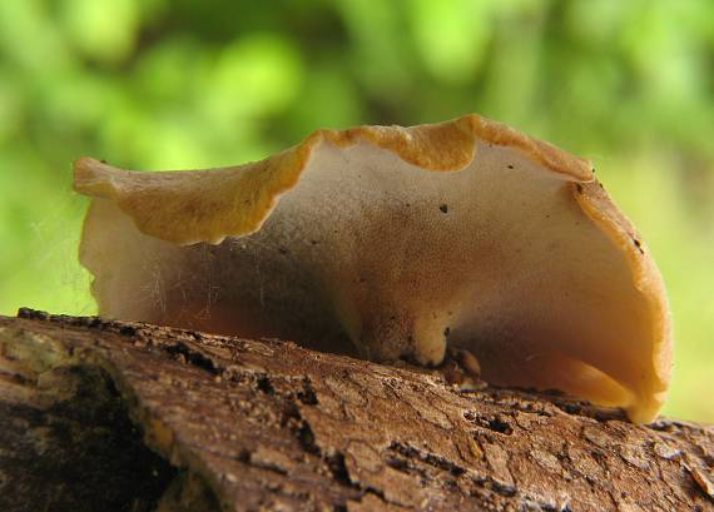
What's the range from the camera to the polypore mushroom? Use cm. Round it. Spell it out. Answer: fourteen centimetres
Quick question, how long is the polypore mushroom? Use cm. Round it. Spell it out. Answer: six centimetres
